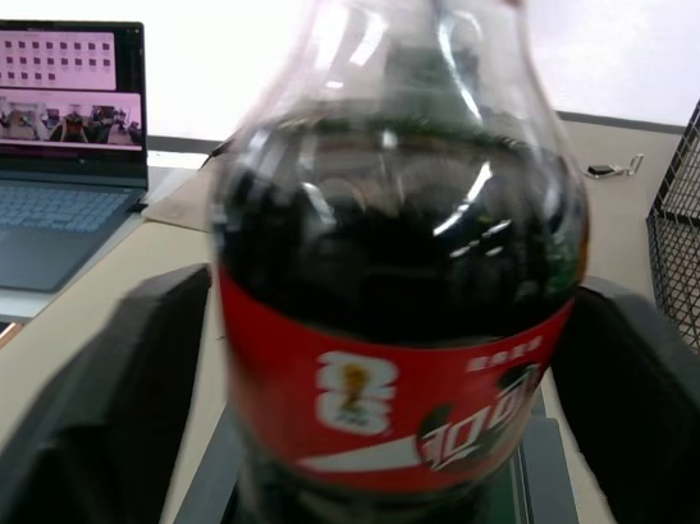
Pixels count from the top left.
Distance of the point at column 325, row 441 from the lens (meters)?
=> 0.068 meters
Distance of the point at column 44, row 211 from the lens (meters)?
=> 0.593 meters
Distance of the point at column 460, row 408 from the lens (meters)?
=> 0.069 meters
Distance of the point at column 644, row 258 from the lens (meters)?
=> 0.389 meters
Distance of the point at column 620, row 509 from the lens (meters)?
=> 0.074 meters
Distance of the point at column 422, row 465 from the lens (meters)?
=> 0.072 meters
